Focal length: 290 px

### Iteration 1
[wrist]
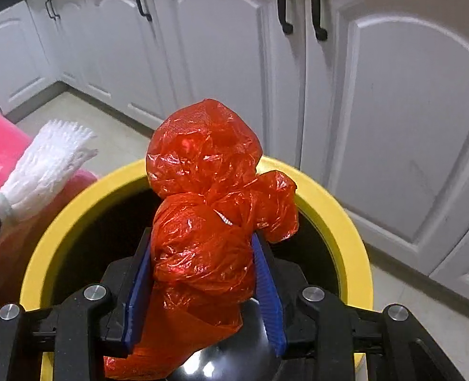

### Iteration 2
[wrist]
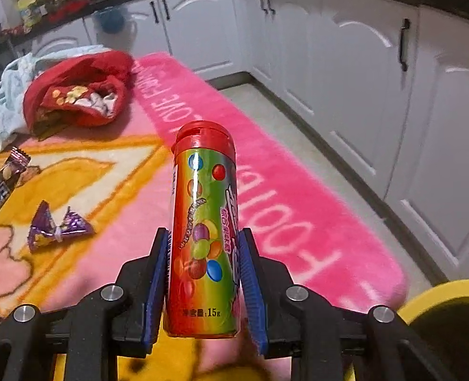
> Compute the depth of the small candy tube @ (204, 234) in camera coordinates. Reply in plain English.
10.5 cm, roughly.
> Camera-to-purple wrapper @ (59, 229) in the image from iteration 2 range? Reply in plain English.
The purple wrapper @ (59, 229) in the image from iteration 2 sits about 26.9 cm away.
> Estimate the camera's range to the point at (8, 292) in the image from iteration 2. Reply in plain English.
23.1 cm from the camera.
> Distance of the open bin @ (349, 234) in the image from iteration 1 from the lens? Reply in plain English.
The depth is 20.6 cm.
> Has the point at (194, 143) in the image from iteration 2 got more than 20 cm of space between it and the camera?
no
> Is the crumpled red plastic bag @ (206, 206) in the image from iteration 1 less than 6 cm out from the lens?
no
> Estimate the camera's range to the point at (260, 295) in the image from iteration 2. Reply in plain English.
Maybe 8.4 cm.
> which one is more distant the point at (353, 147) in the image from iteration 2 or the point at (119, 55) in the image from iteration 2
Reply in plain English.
The point at (353, 147) in the image from iteration 2 lies farther out.
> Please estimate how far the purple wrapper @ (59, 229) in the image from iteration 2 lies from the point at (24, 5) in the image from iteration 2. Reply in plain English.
Around 200.6 cm.
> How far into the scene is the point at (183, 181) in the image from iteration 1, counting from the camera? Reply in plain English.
It's 12.4 cm away.
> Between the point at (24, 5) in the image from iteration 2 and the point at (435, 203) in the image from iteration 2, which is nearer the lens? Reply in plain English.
The point at (435, 203) in the image from iteration 2 is the nearer one.
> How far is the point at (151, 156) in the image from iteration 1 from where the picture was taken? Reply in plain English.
It's about 13.3 cm away.
